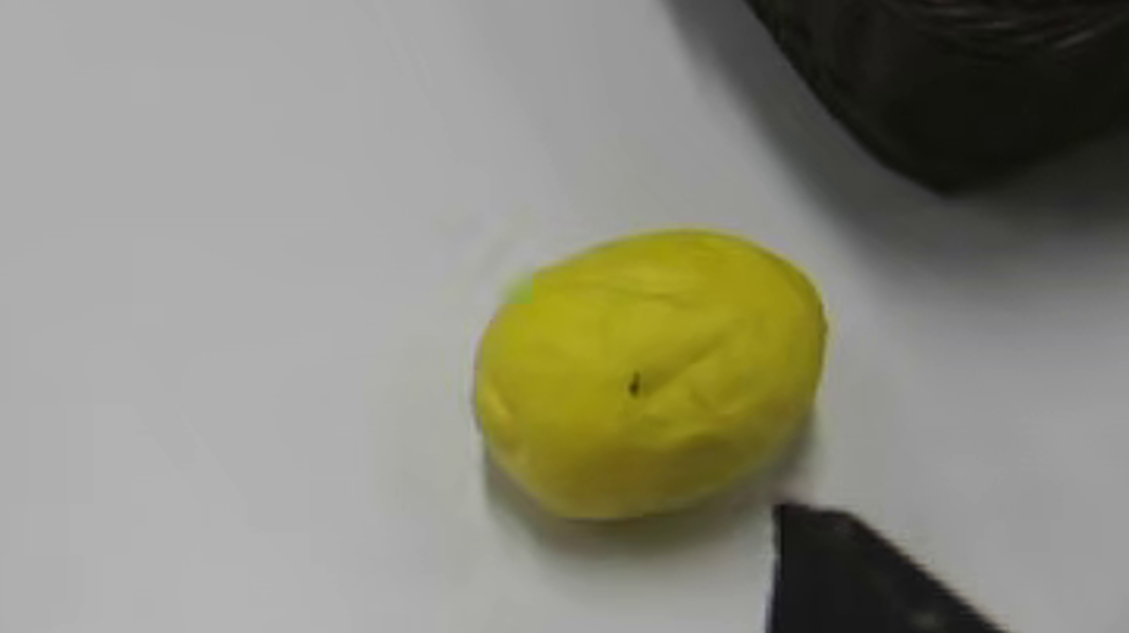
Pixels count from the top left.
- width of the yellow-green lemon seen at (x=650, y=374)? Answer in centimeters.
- I'd estimate 8.0cm.
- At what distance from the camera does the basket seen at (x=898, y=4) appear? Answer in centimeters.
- The basket seen at (x=898, y=4) sits about 34.7cm away.
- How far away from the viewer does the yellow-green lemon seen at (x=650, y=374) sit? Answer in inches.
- It's about 13.1in away.
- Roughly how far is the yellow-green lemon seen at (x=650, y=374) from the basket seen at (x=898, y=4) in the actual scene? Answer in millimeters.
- Close to 102mm.
